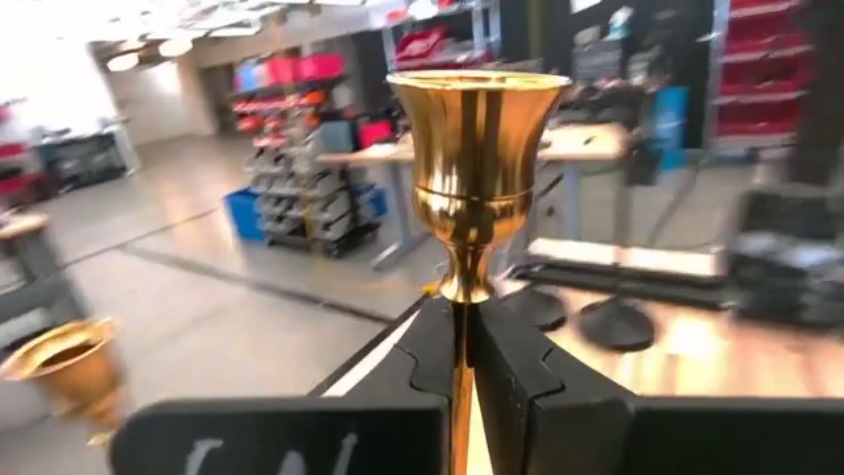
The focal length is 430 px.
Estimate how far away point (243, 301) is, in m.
2.617
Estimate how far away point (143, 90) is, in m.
5.355
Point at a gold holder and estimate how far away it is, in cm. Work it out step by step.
Pixel: (66, 360)
Endpoints: (40, 336), (121, 399)
Size in pixels = sqrt((121 - 40)^2 + (399 - 336)^2) = 103 px
Real size ≈ 4.0 cm
Distance from the camera = focal length * real size / size in pixels = 430 * 4.0 / 103 = 16.7 cm
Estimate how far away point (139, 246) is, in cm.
379.0
